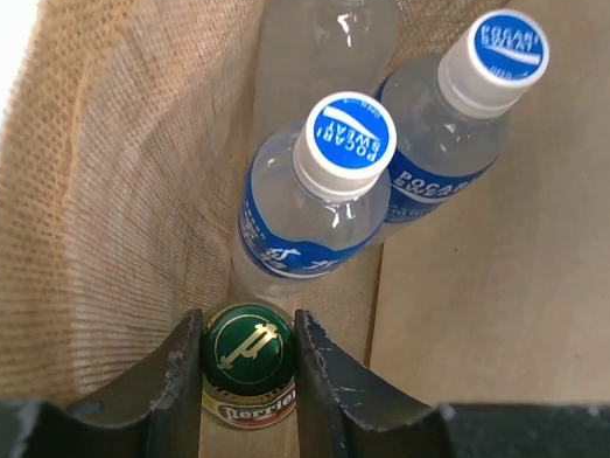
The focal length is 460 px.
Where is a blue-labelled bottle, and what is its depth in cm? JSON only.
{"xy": [448, 101], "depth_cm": 17.0}
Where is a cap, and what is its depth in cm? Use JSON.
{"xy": [495, 62], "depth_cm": 15.1}
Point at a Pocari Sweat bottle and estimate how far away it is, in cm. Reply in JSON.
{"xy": [316, 193], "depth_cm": 15.9}
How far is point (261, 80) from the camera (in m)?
0.23
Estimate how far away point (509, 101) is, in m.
0.16
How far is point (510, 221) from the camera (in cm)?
23.7
